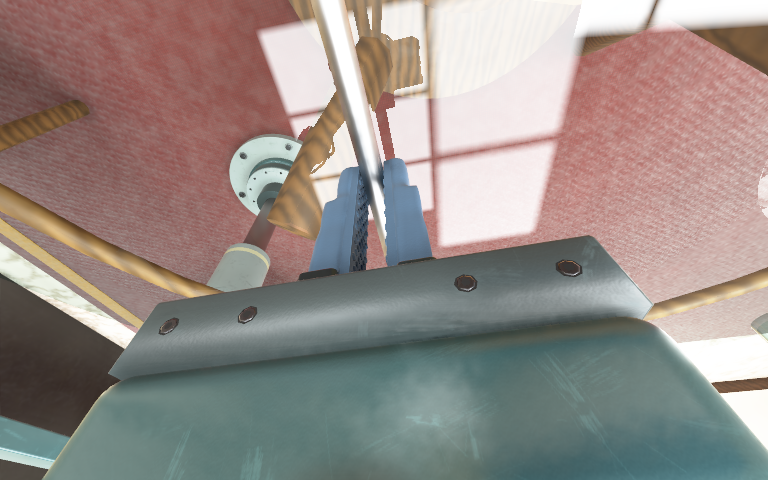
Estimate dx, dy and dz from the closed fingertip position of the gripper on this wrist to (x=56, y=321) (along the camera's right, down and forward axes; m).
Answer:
(-1.814, 0.484, 1.420)

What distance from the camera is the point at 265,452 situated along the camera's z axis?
0.043 meters

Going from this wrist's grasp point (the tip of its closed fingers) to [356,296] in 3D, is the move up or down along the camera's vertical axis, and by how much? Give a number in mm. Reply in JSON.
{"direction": "down", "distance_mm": 45}

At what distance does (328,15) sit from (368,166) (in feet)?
0.185

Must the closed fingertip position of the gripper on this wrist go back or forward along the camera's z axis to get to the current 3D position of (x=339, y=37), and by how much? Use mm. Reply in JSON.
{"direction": "back", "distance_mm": 50}

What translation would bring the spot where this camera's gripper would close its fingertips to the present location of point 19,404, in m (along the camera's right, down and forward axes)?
(-1.778, 0.836, 1.232)

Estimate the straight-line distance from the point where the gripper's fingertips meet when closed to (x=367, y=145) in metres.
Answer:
0.026

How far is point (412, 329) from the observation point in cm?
5.5

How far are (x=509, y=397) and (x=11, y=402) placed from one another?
2.360 m

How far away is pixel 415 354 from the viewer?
0.050 meters

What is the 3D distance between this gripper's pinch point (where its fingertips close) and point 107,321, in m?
2.314

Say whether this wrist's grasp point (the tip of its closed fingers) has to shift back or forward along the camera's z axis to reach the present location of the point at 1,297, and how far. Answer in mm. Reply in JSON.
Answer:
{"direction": "forward", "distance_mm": 1233}

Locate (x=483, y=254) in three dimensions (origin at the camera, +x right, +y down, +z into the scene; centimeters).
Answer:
(2.3, 0.3, 6.5)

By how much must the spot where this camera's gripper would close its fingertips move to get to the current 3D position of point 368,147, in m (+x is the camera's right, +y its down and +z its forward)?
(-0.003, -0.009, -0.023)

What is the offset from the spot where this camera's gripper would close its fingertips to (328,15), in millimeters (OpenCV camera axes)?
(-14, -44, -54)

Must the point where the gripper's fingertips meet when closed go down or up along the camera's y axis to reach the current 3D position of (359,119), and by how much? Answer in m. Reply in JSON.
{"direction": "up", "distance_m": 0.018}

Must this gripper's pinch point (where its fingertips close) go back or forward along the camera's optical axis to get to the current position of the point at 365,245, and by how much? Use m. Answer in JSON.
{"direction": "back", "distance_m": 0.028}

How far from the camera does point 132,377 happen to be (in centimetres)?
6.1

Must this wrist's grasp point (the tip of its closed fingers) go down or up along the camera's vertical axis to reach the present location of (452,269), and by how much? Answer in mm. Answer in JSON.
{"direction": "down", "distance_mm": 38}
